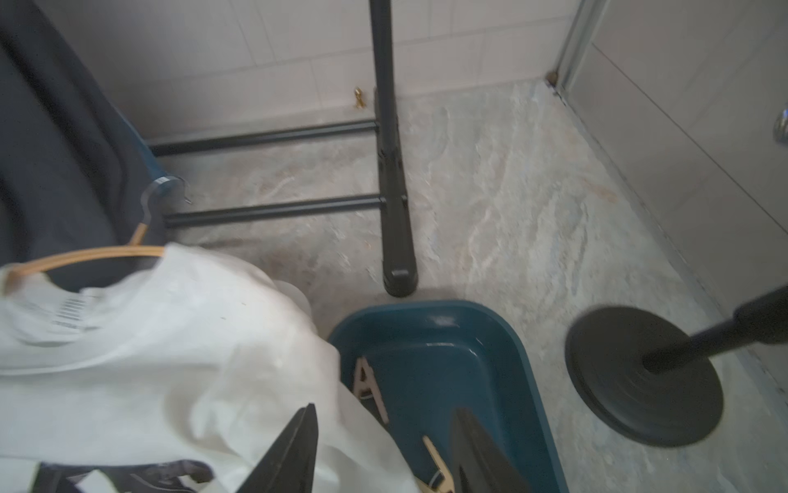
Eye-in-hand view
Input: teleop check: sideways distance from claw to the white t-shirt at x=148, y=342, in inches? Return JSON. Positive means left.
Output: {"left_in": 6.7}
Input: What's the fingertip-to-target distance if the target is the stand at x=643, y=376, in inches? Return JSON.
Output: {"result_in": 10.8}
Input: L/R offset to the blue tray at x=489, y=342 from the tips, in inches? Return JSON. Positive means left.
Output: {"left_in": -3.8}
Input: The blue tray at x=489, y=342: how far in front of the fingers, along the direction the hand points, in inches? Return JSON.
Output: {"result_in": 5.3}
Input: Going 3 inches along the direction the fingers point: short of the white t-shirt at x=148, y=342 still? Return JSON.
Output: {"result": true}
